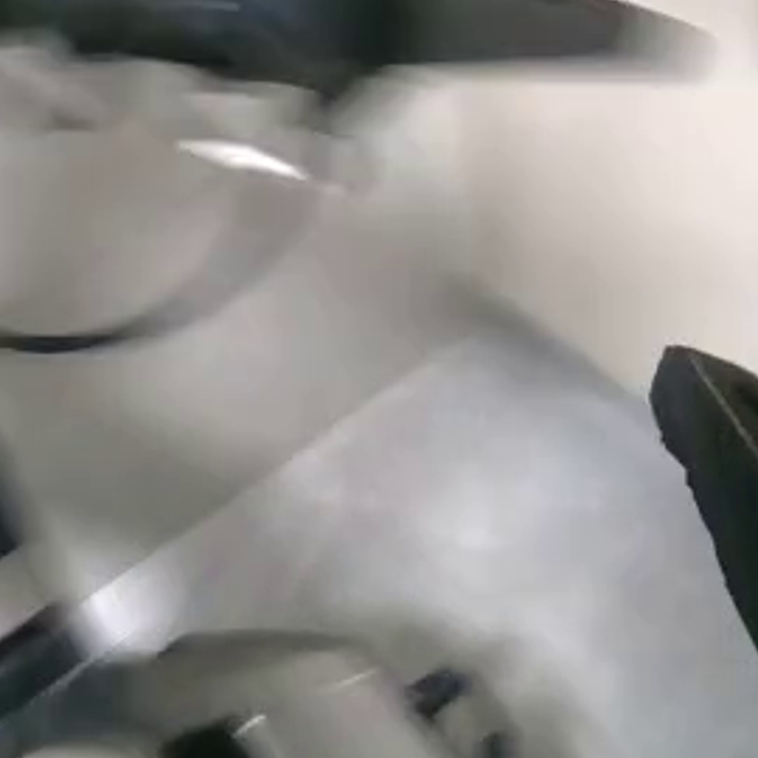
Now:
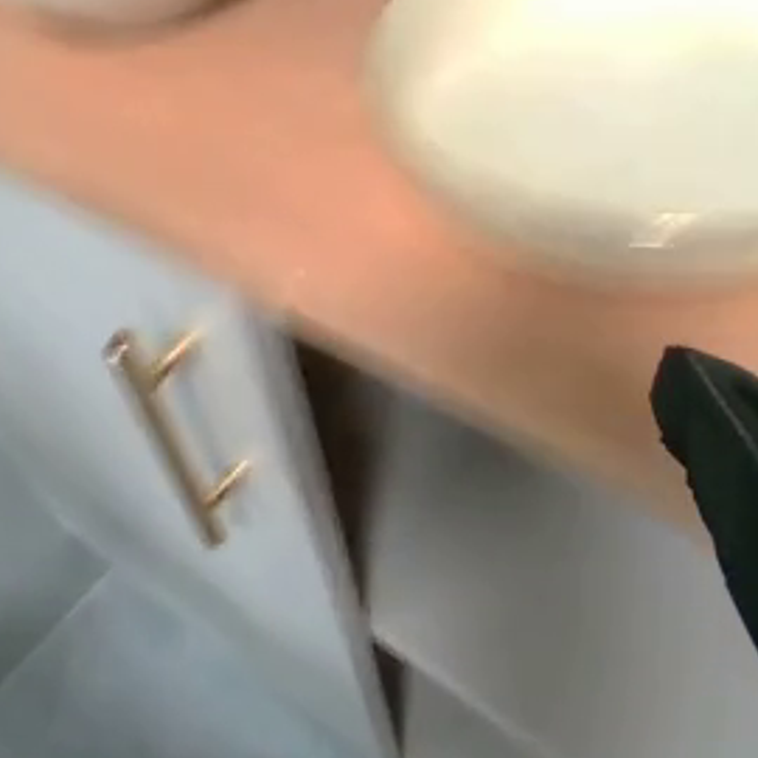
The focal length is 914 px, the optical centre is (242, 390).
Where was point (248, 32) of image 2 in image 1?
out of view
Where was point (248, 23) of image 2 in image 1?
out of view
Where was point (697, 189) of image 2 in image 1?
out of view
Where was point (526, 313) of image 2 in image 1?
out of view
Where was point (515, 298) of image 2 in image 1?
out of view
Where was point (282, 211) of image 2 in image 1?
out of view
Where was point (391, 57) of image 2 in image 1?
out of view
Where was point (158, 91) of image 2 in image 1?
out of view
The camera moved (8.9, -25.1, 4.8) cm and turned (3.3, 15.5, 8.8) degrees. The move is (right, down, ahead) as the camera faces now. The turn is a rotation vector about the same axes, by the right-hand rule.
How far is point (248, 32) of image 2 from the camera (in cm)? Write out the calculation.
Same point in image 1: out of view, so can't triangulate
Depth: about 32.2 cm
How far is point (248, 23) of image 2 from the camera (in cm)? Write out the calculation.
Same point in image 1: out of view, so can't triangulate
Depth: about 32.5 cm
